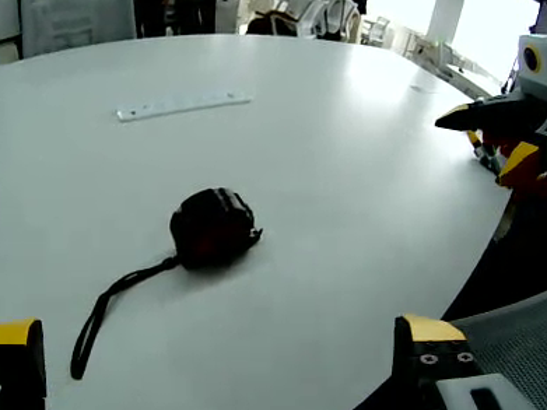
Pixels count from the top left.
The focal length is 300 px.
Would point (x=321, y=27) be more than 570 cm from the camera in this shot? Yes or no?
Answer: No
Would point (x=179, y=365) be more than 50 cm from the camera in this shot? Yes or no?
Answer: No
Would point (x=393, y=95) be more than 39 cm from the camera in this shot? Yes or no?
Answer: Yes
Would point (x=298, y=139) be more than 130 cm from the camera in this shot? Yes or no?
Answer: No
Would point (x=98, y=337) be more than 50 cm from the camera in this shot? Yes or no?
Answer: No
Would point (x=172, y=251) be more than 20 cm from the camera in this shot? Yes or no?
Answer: Yes
